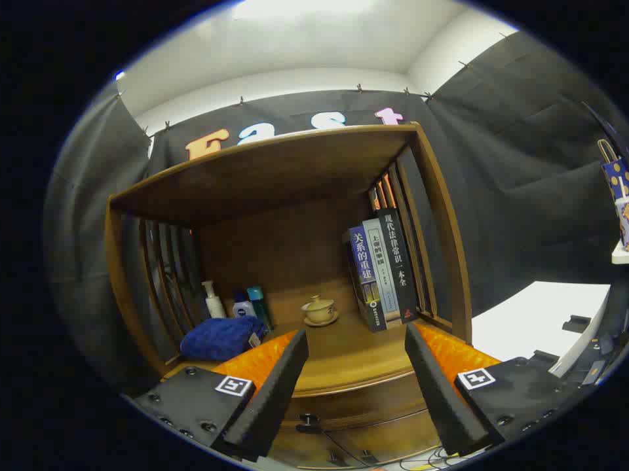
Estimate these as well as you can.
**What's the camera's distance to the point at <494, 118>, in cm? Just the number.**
73.9

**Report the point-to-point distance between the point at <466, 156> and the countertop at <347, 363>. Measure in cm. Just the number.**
135.1

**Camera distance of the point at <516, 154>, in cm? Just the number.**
68.4

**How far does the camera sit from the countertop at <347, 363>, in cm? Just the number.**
29.9

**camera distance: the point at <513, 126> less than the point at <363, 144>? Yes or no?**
no

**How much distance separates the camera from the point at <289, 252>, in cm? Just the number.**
63.0

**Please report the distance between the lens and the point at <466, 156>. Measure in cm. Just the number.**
97.1

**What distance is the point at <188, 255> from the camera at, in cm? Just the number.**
60.8

